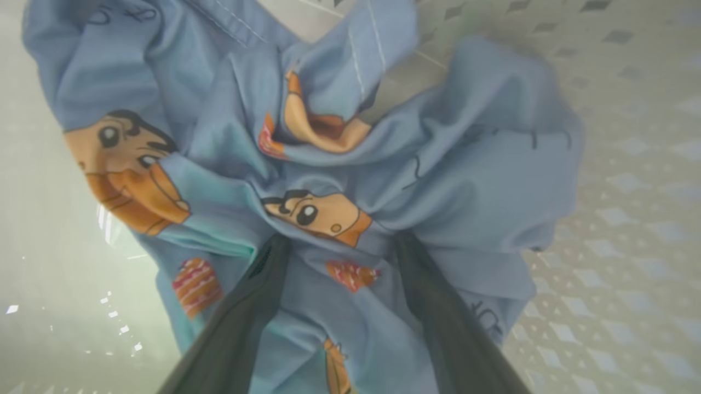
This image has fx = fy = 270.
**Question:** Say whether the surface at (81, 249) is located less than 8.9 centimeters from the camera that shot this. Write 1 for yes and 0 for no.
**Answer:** 0

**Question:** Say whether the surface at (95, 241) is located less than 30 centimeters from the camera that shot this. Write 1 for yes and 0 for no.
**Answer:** 1

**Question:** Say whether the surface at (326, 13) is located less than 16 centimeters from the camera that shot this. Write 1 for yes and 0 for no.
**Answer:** 1

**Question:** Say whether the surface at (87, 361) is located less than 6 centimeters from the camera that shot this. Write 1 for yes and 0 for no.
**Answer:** 0

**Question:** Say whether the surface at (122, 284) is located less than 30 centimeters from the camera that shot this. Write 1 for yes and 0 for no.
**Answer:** 1

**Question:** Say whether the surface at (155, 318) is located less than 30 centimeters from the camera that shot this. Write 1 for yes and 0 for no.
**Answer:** 1

